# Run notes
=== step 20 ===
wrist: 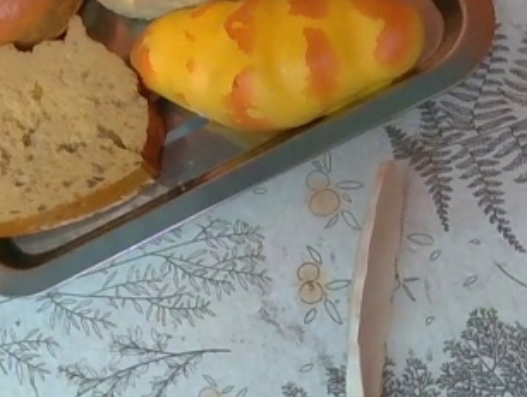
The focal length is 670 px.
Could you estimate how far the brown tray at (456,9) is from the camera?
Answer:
27.9 centimeters
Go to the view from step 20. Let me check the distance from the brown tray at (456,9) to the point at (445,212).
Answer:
8.6 centimeters
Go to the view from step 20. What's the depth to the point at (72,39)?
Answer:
30.0 centimeters
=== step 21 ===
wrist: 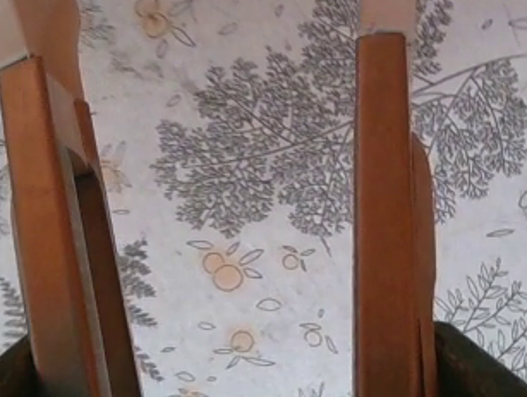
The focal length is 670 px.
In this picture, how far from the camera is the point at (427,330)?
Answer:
8.5 centimeters
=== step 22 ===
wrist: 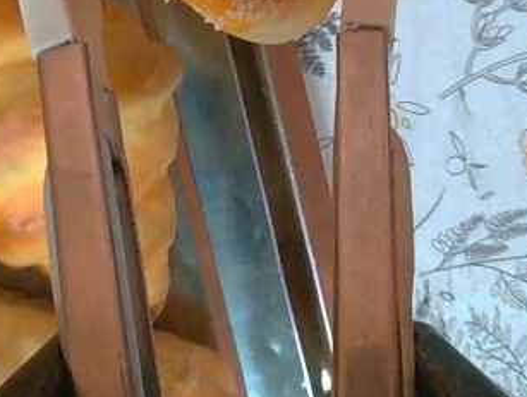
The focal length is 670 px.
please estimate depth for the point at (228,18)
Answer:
11.6 centimeters
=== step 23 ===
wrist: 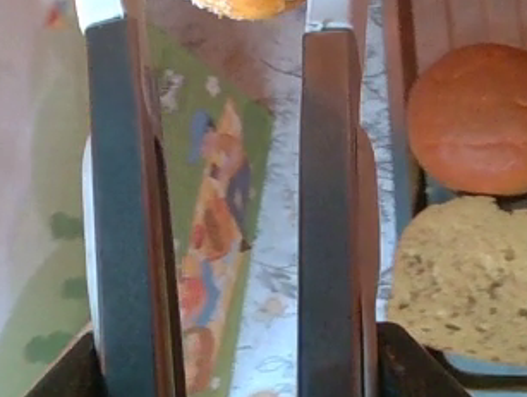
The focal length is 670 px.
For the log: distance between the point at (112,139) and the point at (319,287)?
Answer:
3.2 centimeters
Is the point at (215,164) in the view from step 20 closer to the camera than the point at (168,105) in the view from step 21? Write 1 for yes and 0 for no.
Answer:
0
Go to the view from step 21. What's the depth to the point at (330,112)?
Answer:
23.4 centimeters
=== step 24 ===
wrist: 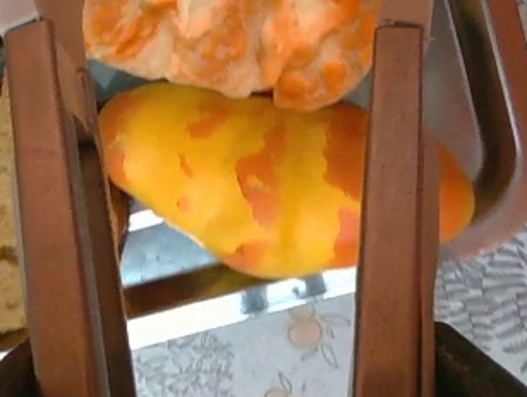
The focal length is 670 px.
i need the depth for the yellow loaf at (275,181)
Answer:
20.6 centimeters
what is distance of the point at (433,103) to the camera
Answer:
23.8 centimeters
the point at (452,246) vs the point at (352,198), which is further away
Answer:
the point at (452,246)
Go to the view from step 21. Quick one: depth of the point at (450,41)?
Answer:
22.4 centimeters
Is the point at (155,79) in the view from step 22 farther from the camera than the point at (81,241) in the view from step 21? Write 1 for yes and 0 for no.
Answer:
1
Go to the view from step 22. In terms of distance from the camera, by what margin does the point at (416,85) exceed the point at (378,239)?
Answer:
14.1 centimeters
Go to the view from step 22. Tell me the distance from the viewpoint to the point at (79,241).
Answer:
8.3 centimeters
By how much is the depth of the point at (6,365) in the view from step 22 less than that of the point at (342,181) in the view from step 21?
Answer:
6.3 centimeters
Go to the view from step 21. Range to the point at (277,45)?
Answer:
23.4 centimeters
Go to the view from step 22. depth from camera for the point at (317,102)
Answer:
21.8 centimeters
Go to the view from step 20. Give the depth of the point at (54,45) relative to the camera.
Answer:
30.1 centimeters
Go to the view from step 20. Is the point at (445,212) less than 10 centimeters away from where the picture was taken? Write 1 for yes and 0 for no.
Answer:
0
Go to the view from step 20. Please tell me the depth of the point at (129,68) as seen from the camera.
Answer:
29.1 centimeters
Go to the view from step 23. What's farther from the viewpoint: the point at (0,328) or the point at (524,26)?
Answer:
the point at (524,26)
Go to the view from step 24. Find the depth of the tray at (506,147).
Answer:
23.6 centimeters
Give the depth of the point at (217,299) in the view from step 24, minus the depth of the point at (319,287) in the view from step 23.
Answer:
16.4 centimeters
